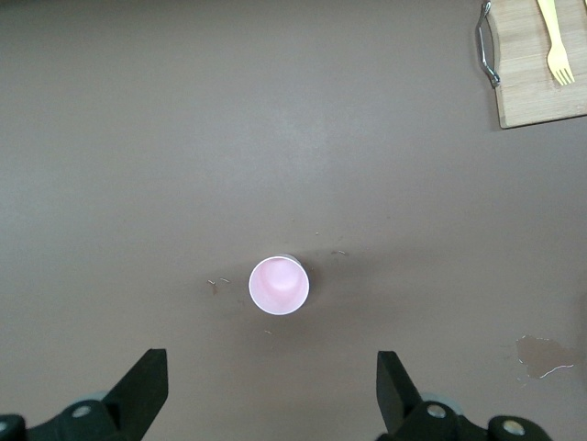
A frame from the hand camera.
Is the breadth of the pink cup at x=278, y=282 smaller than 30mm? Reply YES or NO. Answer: NO
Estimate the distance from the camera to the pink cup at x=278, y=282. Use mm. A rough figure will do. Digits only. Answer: 528
